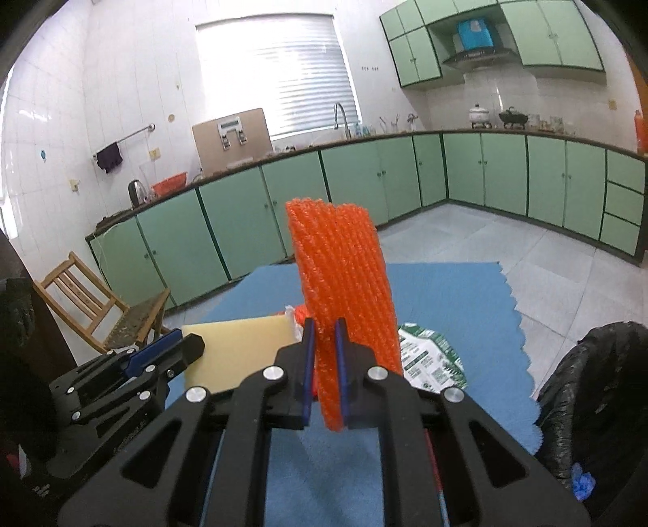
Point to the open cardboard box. No open cardboard box visible
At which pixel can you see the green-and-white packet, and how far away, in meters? column 429, row 357, 0.23 m
